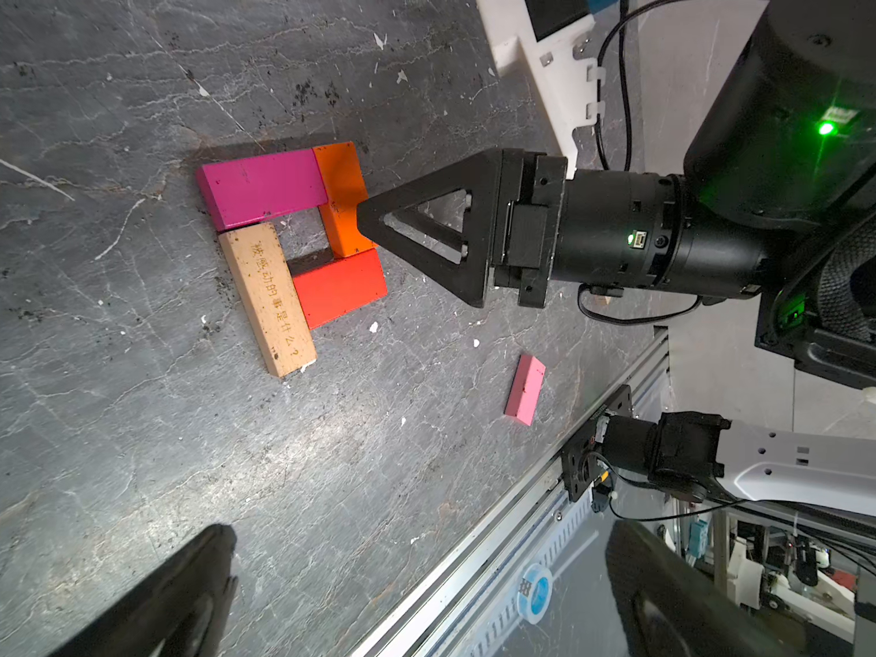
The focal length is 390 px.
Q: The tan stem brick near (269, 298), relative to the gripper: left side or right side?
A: Left
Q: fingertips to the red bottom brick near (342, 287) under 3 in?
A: No
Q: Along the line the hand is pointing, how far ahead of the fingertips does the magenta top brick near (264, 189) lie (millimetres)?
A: ~147 mm
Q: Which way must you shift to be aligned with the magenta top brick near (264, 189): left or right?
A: Left
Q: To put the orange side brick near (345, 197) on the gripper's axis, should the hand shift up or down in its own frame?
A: Up
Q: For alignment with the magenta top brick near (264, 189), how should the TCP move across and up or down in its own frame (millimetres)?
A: 82 mm to the left and 59 mm up
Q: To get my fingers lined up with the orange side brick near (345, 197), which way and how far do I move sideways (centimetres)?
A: 4.6 cm to the left
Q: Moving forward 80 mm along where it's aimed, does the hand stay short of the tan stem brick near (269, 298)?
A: Yes
